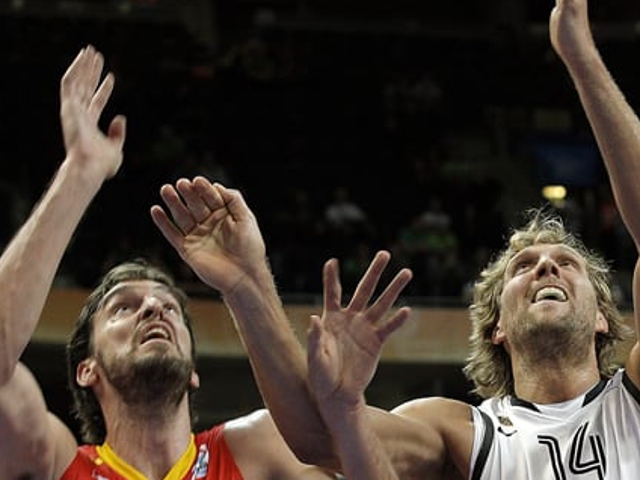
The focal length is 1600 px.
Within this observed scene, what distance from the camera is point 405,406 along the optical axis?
4.97 metres

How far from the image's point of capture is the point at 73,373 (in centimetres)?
516

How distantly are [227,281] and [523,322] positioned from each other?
1.07 meters

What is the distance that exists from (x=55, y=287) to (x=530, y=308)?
46.7 feet

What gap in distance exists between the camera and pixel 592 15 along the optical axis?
101 ft

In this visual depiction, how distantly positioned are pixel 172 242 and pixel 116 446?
66 centimetres

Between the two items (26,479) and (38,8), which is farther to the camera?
(38,8)

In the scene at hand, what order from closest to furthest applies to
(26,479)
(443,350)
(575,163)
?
(26,479), (443,350), (575,163)

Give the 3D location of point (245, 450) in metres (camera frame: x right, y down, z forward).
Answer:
(-0.22, 0.63, 4.78)

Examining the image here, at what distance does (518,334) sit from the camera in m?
5.13

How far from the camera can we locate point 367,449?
13.9 feet

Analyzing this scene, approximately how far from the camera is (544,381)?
16.8ft

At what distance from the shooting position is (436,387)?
76.2 feet

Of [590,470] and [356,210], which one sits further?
[356,210]

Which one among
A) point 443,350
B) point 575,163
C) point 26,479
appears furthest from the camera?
point 575,163

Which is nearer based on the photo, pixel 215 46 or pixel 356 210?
pixel 356 210

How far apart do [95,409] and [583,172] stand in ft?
71.4

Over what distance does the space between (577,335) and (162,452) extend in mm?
1360

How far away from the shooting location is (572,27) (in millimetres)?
4839

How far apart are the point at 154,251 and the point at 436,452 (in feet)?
50.4

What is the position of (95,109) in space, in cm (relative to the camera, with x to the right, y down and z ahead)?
(-66, -39, 474)

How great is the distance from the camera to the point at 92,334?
506 centimetres

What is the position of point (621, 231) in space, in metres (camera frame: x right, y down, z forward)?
(4.20, -0.12, 22.31)
